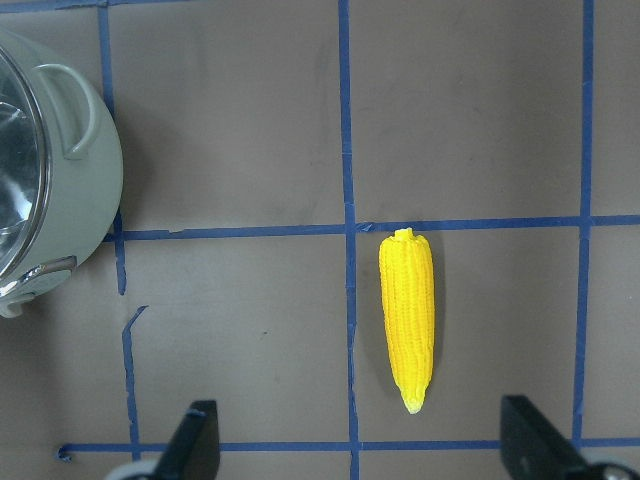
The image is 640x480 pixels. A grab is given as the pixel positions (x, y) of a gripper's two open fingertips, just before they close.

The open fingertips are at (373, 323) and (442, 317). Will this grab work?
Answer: Yes

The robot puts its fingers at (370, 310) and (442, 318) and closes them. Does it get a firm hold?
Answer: Yes

